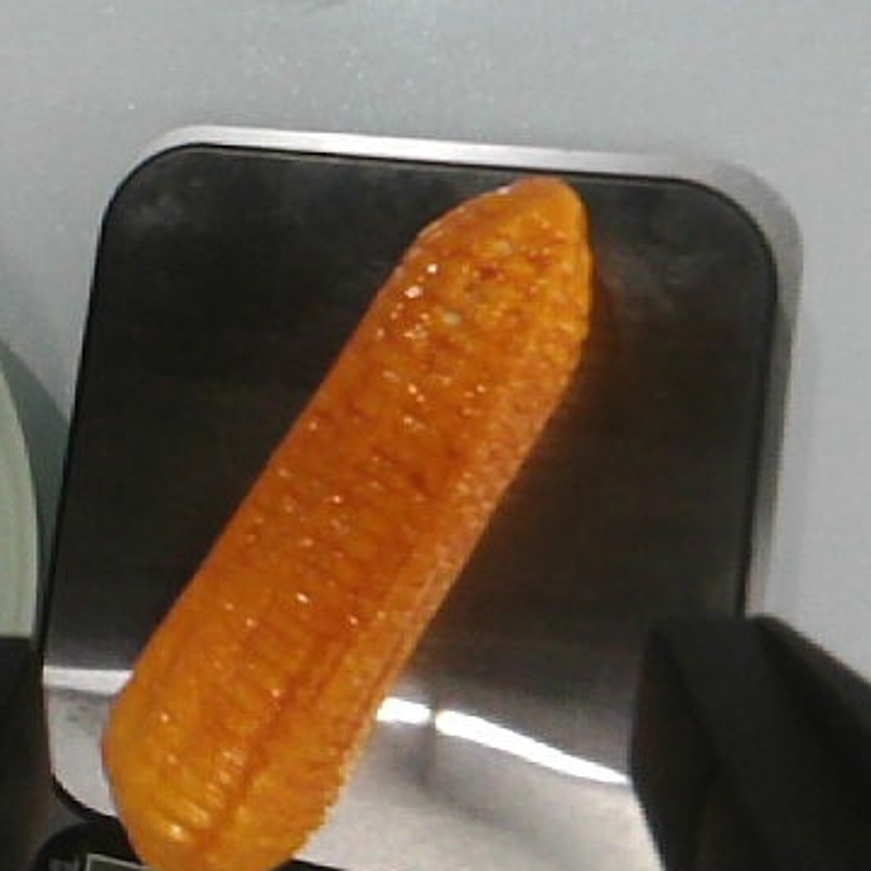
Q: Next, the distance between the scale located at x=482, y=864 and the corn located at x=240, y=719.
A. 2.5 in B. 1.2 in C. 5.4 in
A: A
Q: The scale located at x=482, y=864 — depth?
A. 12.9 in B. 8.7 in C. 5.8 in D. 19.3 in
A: B
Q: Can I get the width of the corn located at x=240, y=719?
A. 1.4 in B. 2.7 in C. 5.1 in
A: A
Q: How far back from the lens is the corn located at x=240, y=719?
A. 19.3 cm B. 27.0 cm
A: A
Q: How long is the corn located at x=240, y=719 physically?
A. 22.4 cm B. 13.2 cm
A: B
